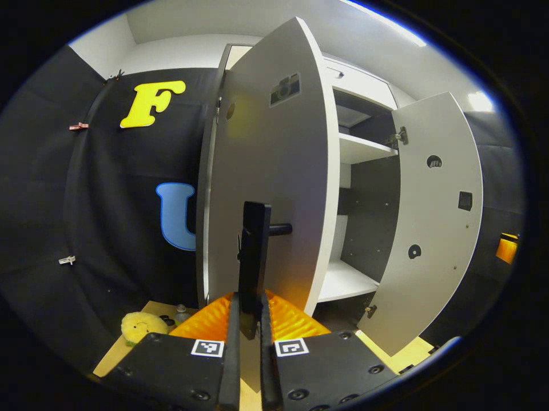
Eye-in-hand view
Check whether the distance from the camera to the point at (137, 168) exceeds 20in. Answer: no
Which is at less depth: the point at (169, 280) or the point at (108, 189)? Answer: The point at (108, 189) is nearer.
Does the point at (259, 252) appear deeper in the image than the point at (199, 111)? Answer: no
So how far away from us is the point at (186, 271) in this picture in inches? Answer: The depth is 12.1in.
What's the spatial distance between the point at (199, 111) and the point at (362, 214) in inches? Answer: ~14.2in
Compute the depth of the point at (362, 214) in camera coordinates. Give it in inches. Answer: Depth: 10.5in.
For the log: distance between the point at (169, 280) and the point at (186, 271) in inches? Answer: I get 1.8in.
